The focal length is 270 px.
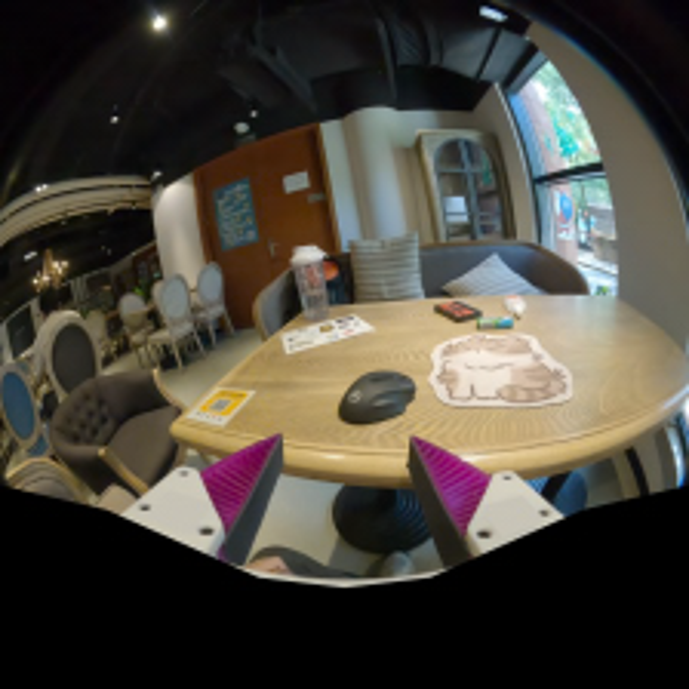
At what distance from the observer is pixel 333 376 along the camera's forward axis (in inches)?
18.81

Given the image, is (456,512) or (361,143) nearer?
(456,512)

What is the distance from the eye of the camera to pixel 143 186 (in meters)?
2.614

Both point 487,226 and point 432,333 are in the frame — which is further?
point 487,226

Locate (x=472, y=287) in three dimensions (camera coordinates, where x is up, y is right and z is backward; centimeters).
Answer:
(31.7, 72.0, -138.7)

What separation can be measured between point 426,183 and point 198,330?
3.382m

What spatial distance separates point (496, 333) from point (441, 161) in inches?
94.14

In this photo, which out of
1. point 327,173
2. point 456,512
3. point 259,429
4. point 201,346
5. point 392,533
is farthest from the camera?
point 201,346

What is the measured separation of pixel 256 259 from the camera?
328.4cm

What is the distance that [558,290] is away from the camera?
3.886 ft

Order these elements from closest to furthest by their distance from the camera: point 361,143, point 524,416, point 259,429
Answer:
1. point 524,416
2. point 259,429
3. point 361,143

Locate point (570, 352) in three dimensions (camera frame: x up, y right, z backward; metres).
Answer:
(-0.017, 0.433, -0.377)

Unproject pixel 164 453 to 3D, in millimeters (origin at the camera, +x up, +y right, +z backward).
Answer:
(-394, -646, -738)

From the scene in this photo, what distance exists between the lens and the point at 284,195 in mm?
2877

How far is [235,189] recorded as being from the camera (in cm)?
287.1

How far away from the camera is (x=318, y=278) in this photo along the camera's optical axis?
762mm

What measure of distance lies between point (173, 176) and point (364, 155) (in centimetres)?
262.2

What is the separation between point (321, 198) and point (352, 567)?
332.3 centimetres

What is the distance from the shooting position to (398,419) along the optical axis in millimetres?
338

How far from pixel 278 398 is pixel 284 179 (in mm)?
3199

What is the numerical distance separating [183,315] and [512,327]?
299.5 cm

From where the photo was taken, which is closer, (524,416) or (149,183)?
(524,416)

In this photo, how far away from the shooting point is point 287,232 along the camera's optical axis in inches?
121.62
